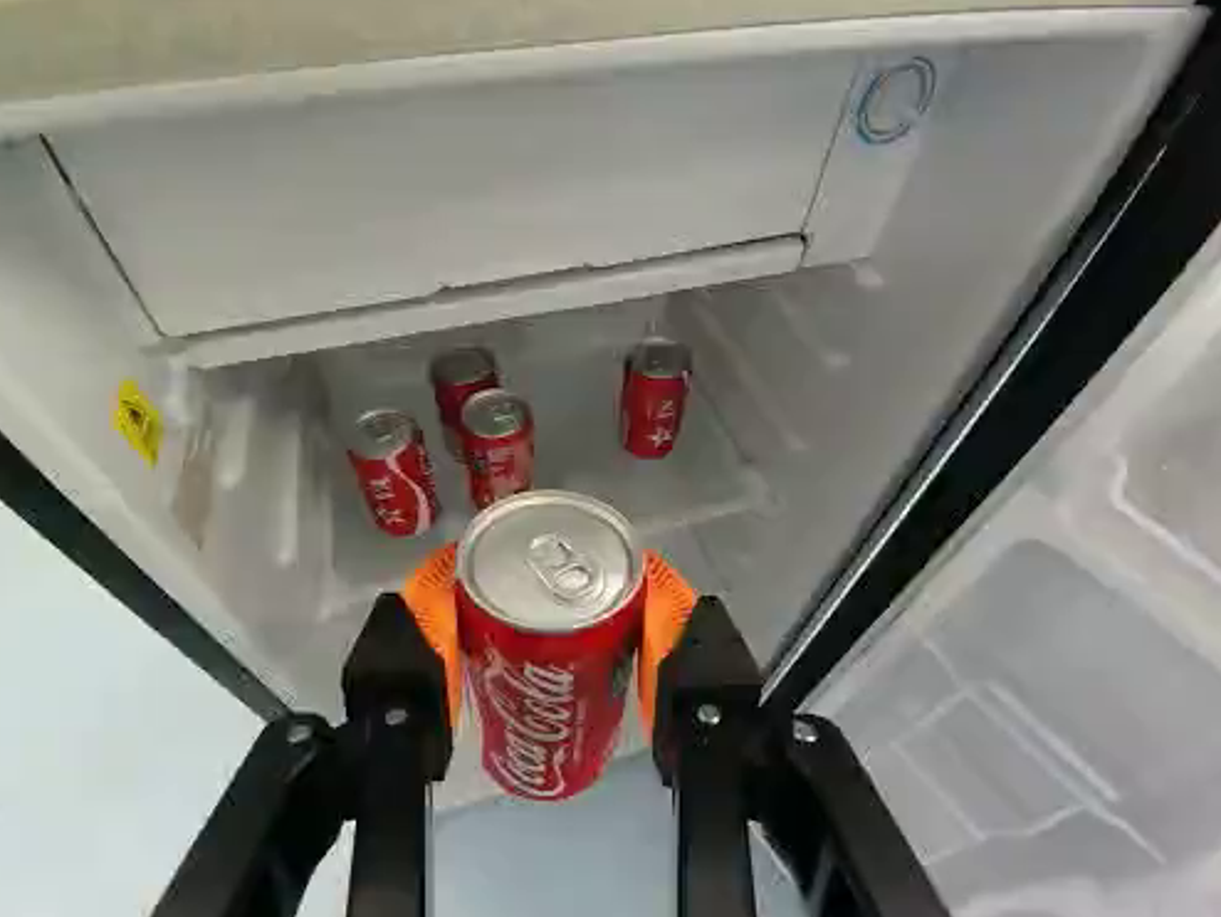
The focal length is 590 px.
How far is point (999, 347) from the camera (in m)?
0.30
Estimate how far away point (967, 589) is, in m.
0.30
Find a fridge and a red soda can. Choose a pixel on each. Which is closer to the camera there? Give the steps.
Fridge: at (147, 203), depth ≈ 22.1 cm
Red soda can: at (389, 456), depth ≈ 43.1 cm
Compare the depths: 22.1 < 43.1
Answer: fridge
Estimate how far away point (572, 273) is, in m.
0.32
